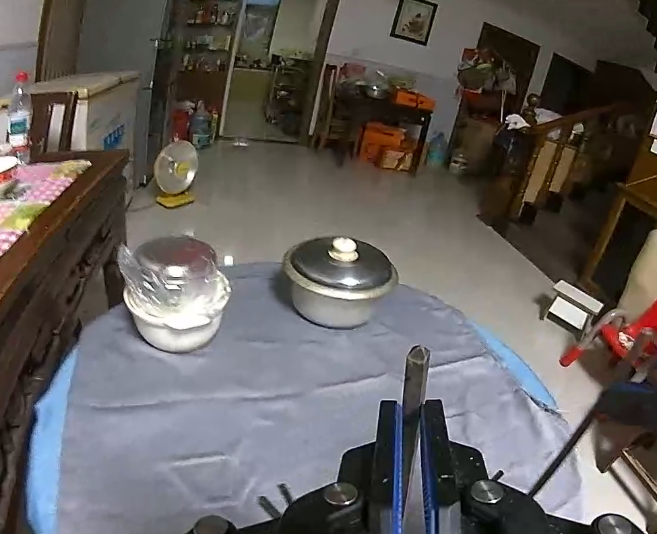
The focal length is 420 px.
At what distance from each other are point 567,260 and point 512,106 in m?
3.281

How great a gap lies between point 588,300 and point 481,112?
3.724 metres

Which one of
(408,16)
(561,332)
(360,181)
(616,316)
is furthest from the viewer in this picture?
(408,16)

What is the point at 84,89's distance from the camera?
1.383 m

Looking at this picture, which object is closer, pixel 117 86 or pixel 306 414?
pixel 306 414

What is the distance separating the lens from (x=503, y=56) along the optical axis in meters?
4.577

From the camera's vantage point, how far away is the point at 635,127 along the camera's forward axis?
9.629 ft

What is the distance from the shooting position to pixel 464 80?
4693 mm

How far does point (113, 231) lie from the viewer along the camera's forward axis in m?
0.934

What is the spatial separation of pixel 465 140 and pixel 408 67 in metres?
1.177

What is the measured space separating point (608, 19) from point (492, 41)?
1705 millimetres

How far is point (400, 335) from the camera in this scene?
31.09 inches

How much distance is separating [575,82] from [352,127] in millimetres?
3458

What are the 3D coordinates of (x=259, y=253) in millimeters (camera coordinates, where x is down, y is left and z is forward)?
(-80, 386, 2299)

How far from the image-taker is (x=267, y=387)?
0.619m

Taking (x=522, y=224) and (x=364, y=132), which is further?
(x=364, y=132)

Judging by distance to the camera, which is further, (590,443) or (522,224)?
(522,224)

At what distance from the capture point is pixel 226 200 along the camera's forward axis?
2.914 metres

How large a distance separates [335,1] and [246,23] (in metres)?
1.054

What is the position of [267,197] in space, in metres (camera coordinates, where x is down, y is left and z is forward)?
(-0.520, 0.465, 3.084)

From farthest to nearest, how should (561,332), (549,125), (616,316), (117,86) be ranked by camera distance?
(549,125), (561,332), (117,86), (616,316)

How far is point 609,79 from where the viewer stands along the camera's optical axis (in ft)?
14.428

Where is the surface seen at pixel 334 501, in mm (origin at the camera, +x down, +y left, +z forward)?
(47, 0, 74)
